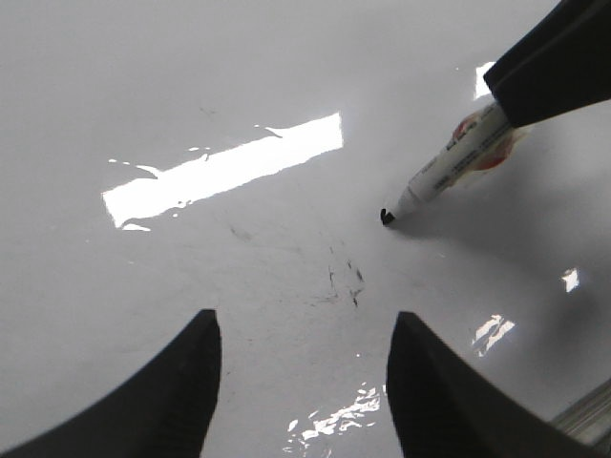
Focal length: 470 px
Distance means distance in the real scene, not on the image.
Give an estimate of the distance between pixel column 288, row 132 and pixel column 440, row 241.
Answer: 105 mm
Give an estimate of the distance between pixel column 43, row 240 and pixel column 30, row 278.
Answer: 17 mm
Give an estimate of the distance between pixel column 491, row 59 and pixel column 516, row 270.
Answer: 151 mm
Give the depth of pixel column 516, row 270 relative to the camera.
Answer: 268 mm
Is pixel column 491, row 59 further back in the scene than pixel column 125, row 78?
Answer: yes
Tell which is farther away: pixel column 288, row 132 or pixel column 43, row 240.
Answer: pixel column 288, row 132
